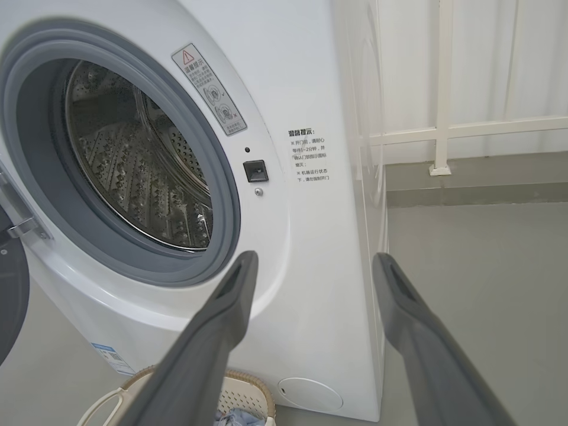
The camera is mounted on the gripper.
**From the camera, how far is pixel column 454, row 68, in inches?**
33.8

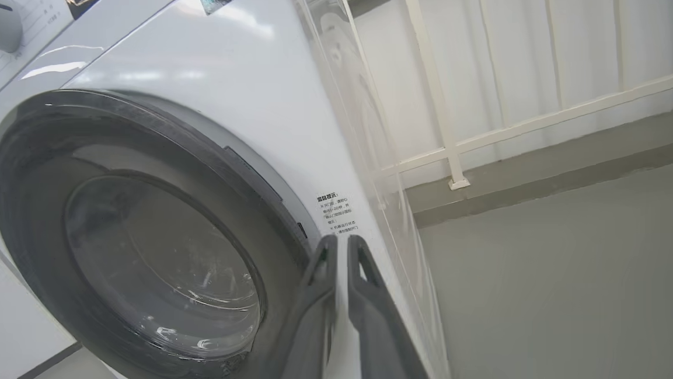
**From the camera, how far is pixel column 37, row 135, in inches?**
10.6

